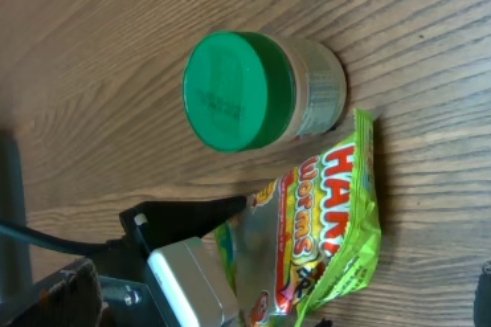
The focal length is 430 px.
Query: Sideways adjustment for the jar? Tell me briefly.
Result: I'd say 1.1 cm left.
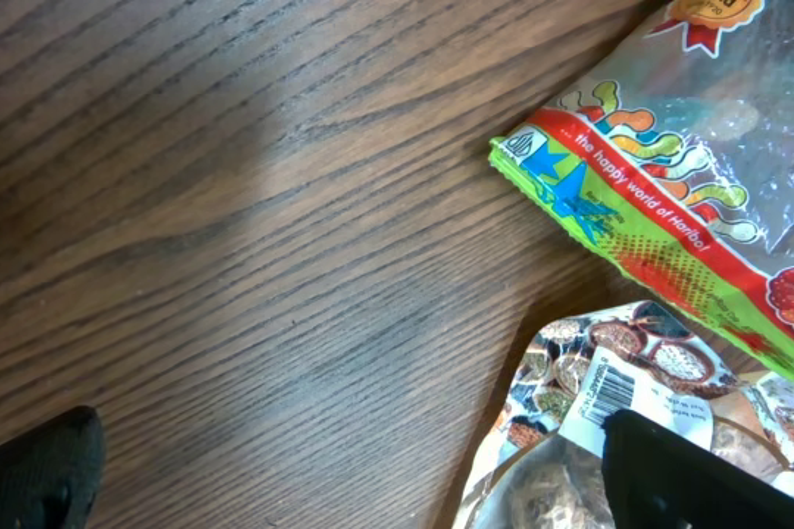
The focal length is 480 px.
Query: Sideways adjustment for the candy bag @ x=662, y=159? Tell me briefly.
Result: I'd say 9.1 cm right.
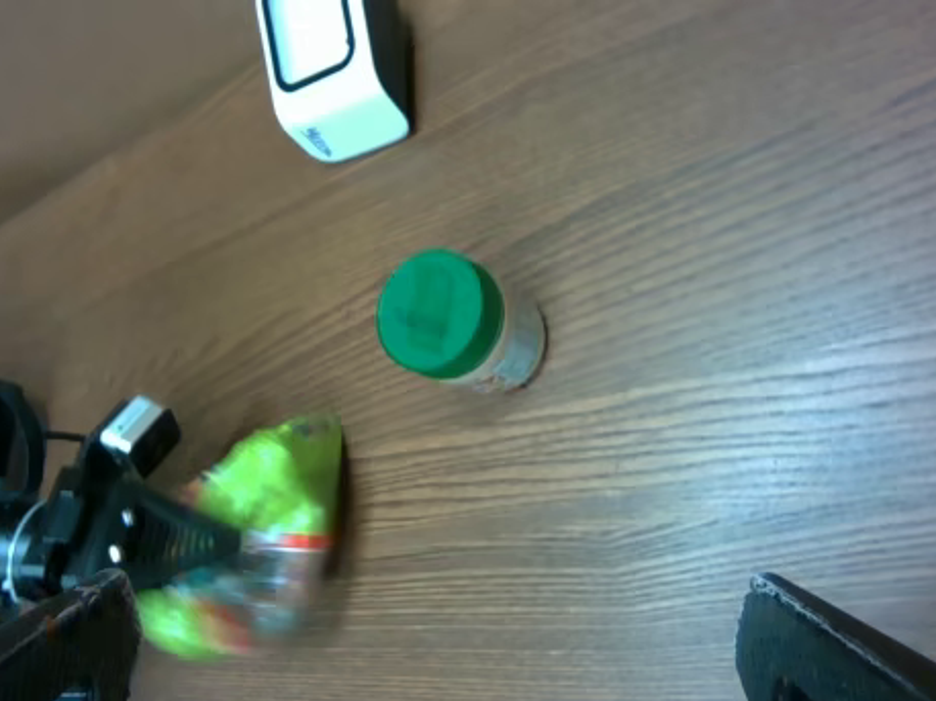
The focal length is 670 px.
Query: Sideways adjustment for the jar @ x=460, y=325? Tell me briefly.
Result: I'd say 1.2 cm right.
